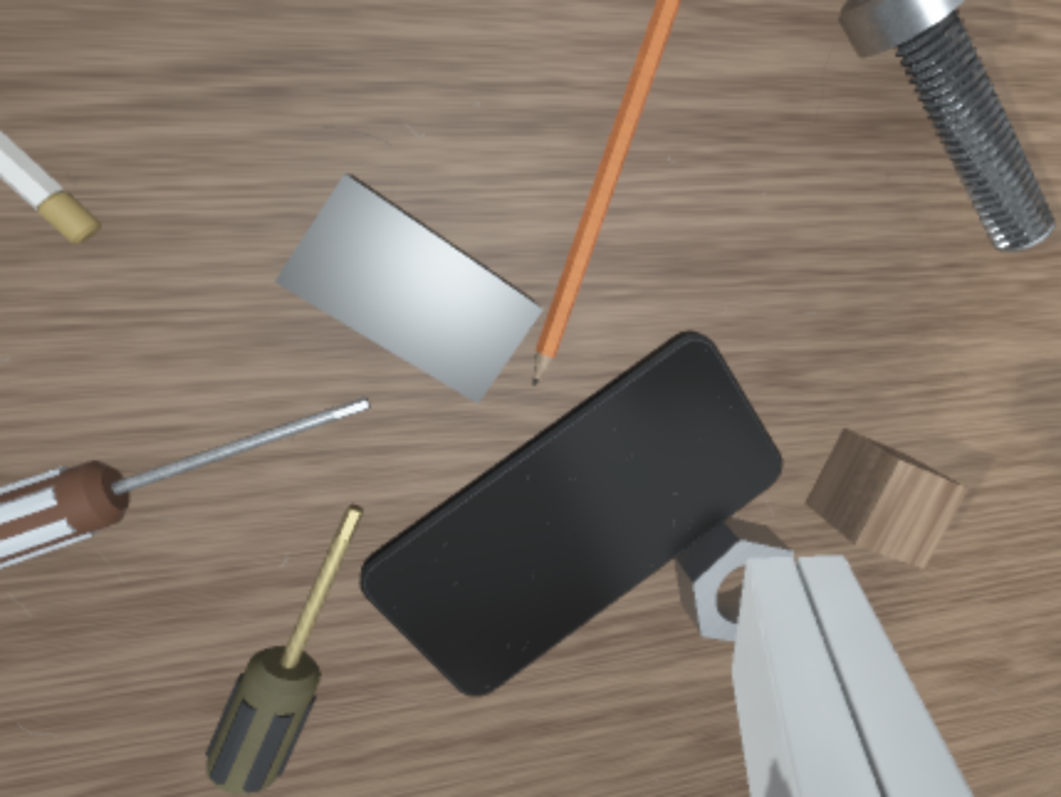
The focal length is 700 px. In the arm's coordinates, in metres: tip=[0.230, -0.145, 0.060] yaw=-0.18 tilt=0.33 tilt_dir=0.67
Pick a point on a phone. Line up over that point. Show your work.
Phone: pixel (575, 516)
Where the gripper would land: (569, 363)
Gap right in the image: about -0.001 m
Gap up in the image: about -0.051 m
Image right, in the arm's axes = (cos(yaw), sin(yaw)) = (cos(-0.18), sin(-0.18)) = (0.984, -0.179)
Image up, in the arm's axes = (-sin(yaw), cos(yaw)) = (0.179, 0.984)
Move = gap right * image right + gap up * image up = -0.001 * (0.984, -0.179) + (-0.051) * (0.179, 0.984) = (-0.010, -0.050) m
Target = tip + move = (0.230, -0.145) + (-0.010, -0.050) = (0.220, -0.195) m
Distance to move = sqrt((-0.010)^2 + (-0.050)^2) = 0.051 m
Already lined up (within 0.02 m)? 0.051 >= 0.02, so no
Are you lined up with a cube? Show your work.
Cube: pixel (884, 498)
Where the gripper would land: (569, 363)
Gap right in the image: about 0.101 m
Gap up in the image: about -0.047 m
Image right, in the arm's axes = (cos(yaw), sin(yaw)) = (cos(-0.18), sin(-0.18)) = (0.984, -0.179)
Image up, in the arm's axes = (-sin(yaw), cos(yaw)) = (0.179, 0.984)
Move = gap right * image right + gap up * image up = 0.101 * (0.984, -0.179) + (-0.047) * (0.179, 0.984) = (0.091, -0.064) m
Target = tip + move = (0.230, -0.145) + (0.091, -0.064) = (0.321, -0.209) m
Distance to move = sqrt(0.091^2 + (-0.064)^2) = 0.111 m
Lined up (within 0.02 m)? 0.111 >= 0.02, so no
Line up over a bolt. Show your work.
Bolt: pixel (953, 80)
Where the gripper would land: (569, 363)
Gap right in the image: about 0.116 m
Gap up in the image: about 0.085 m
Image right, in the arm's axes = (cos(yaw), sin(yaw)) = (cos(-0.18), sin(-0.18)) = (0.984, -0.179)
Image up, in the arm's axes = (-sin(yaw), cos(yaw)) = (0.179, 0.984)
Move = gap right * image right + gap up * image up = 0.116 * (0.984, -0.179) + 0.085 * (0.179, 0.984) = (0.129, 0.063) m
Target = tip + move = (0.230, -0.145) + (0.129, 0.063) = (0.359, -0.082) m
Distance to move = sqrt(0.129^2 + 0.063^2) = 0.144 m
Already lined up (within 0.02 m)? 0.144 >= 0.02, so no
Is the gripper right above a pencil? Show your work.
Pencil: pixel (622, 134)
Where the gripper would land: (569, 363)
Gap right in the image: about 0.017 m
Gap up in the image: about 0.070 m
Image right, in the arm's axes = (cos(yaw), sin(yaw)) = (cos(-0.18), sin(-0.18)) = (0.984, -0.179)
Image up, in the arm's axes = (-sin(yaw), cos(yaw)) = (0.179, 0.984)
Move = gap right * image right + gap up * image up = 0.017 * (0.984, -0.179) + 0.070 * (0.179, 0.984) = (0.029, 0.066) m
Target = tip + move = (0.230, -0.145) + (0.029, 0.066) = (0.259, -0.079) m
Distance to move = sqrt(0.029^2 + 0.066^2) = 0.072 m
Lined up (within 0.02 m)? 0.072 >= 0.02, so no
